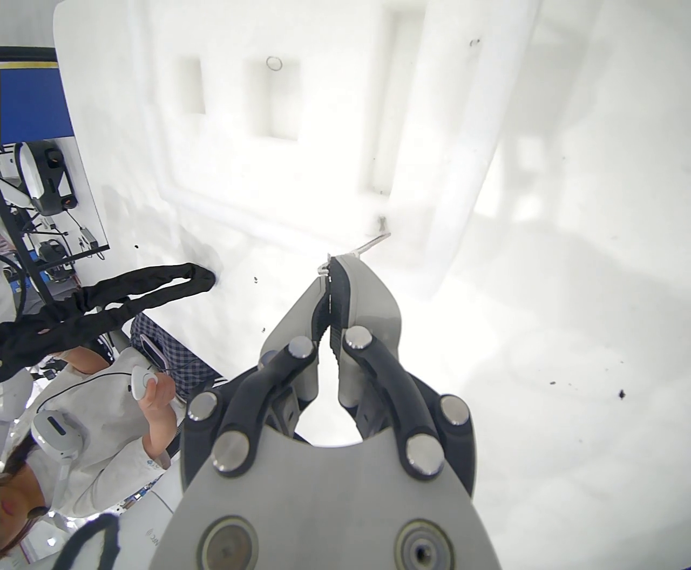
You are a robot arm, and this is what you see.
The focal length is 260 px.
* **pixel [328, 154] → the key at [372, 244] length (inches):** 2.6
* **viewer distance to the key at [372, 244] (inches):** 6.6
* **nearer the camera, pixel [328, 154] or pixel [520, 169]:** pixel [520, 169]
* **pixel [587, 255] z-depth (inches):** 5.5
* **closest between pixel [309, 127] and pixel [235, 423]:** pixel [235, 423]
* **nearest to cam (pixel [224, 354]|pixel [266, 145]):** pixel [266, 145]
